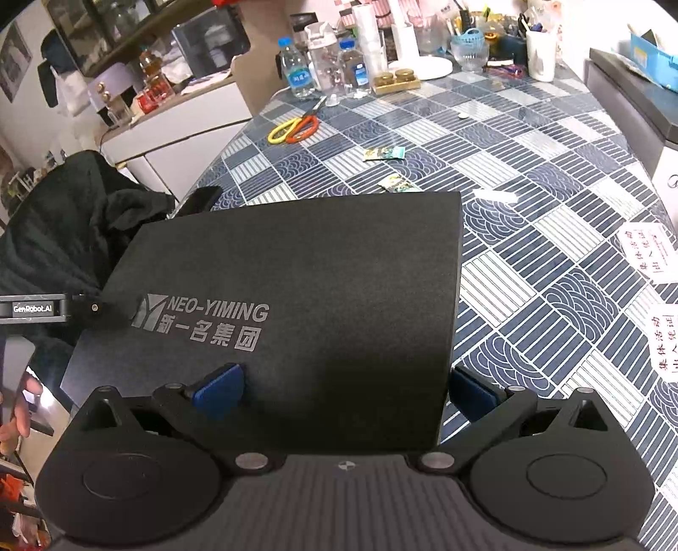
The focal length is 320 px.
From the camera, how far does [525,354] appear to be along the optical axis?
0.25 m

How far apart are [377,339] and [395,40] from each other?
0.81 m

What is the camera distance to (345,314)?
0.14 meters

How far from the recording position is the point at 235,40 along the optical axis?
27.40 inches

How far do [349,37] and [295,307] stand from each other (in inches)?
29.23

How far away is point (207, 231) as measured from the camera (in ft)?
0.68

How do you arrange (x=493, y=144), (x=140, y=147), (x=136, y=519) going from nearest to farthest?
(x=136, y=519) → (x=493, y=144) → (x=140, y=147)

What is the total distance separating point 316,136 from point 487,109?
33.3 centimetres

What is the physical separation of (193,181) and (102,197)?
0.72 meters

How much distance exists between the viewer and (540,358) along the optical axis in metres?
0.25

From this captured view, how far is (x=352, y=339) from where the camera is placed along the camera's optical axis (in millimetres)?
133

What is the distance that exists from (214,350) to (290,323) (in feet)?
0.15

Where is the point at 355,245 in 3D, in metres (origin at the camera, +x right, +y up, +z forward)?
(0.005, 0.024, 0.160)

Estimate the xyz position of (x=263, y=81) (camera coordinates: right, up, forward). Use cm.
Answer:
(-25.8, 65.5, 80.0)

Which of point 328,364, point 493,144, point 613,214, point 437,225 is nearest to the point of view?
point 328,364

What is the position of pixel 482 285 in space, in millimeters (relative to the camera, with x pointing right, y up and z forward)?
(139, 7, 303)

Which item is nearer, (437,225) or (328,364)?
(328,364)

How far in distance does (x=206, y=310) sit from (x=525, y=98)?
0.69 meters

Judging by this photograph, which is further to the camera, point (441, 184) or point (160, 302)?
point (441, 184)

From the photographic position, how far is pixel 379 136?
19.59 inches

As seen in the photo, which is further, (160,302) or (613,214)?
(613,214)

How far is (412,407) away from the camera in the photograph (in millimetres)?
113

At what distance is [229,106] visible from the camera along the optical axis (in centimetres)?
79.5
